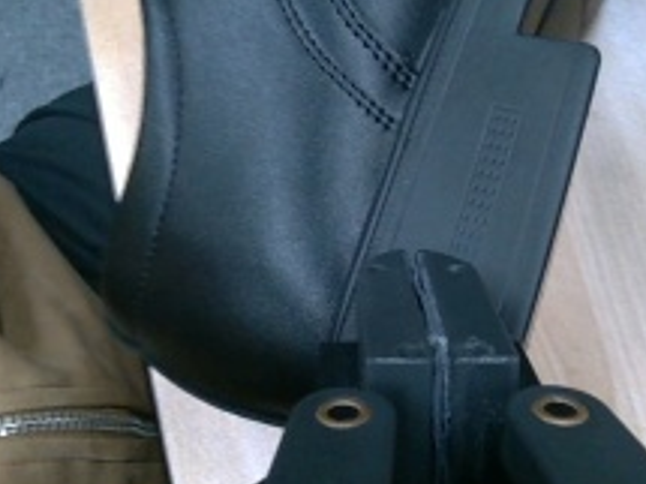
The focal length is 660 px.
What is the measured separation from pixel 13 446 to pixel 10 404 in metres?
0.013

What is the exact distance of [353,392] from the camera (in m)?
0.074

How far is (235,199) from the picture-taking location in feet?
0.427

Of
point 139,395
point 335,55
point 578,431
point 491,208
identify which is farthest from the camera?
point 139,395

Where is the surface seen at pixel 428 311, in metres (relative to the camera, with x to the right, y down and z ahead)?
(0.014, 0.009, 0.083)

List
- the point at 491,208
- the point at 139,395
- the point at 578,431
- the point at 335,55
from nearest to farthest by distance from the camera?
the point at 578,431 < the point at 491,208 < the point at 335,55 < the point at 139,395

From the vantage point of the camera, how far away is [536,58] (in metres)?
0.094

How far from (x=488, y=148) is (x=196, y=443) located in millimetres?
136

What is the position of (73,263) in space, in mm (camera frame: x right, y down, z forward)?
(-104, 9, 280)

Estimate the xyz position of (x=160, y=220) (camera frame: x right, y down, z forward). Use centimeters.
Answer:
(-3.3, -0.4, 13.6)

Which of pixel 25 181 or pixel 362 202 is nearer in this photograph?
pixel 362 202

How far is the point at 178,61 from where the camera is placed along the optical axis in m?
0.137

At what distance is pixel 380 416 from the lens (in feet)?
0.228

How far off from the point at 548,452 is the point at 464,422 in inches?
0.57

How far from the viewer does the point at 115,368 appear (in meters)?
0.233

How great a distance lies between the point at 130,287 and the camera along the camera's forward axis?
14.2cm

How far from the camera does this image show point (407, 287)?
8.8cm

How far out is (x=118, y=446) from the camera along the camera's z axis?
21.2 cm

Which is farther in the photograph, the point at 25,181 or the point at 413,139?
the point at 25,181

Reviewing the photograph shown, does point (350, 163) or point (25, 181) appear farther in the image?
point (25, 181)

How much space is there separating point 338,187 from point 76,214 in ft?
0.689

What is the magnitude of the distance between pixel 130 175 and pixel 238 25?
3.8 centimetres

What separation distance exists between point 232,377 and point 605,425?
0.081 m
